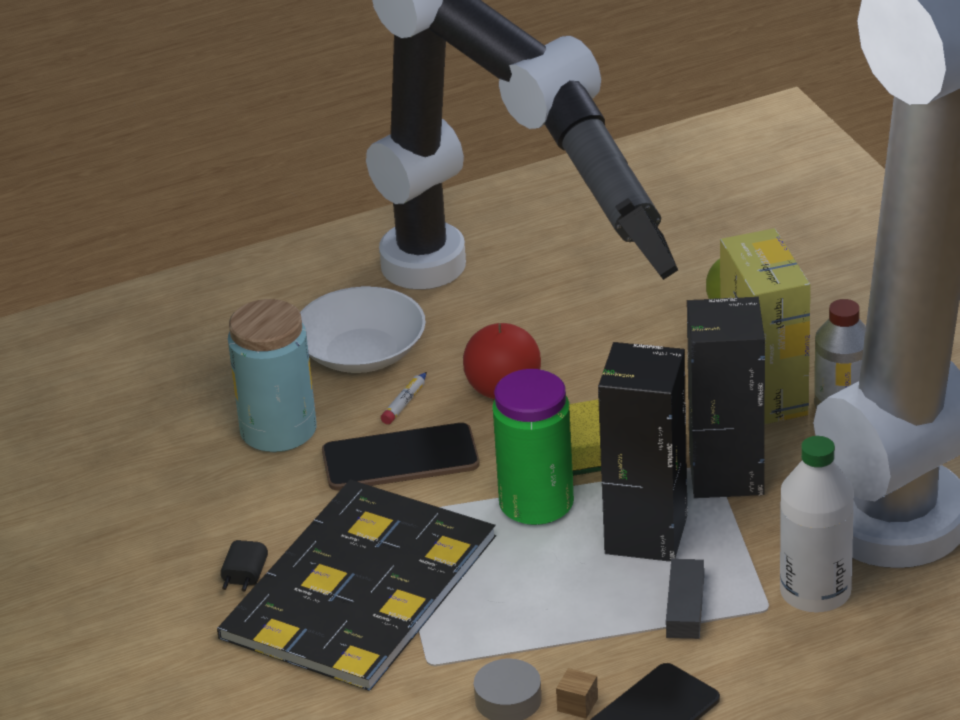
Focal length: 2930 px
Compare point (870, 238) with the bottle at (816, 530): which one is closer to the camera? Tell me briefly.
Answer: The bottle at (816, 530) is closer.
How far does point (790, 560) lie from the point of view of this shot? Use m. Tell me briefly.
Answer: The camera is 2.69 metres from point (790, 560).
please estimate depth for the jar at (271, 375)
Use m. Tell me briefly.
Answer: That's 2.89 metres.
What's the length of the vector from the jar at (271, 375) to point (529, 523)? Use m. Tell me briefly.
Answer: It's about 0.30 metres.
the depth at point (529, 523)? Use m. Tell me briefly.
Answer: Roughly 2.83 metres.
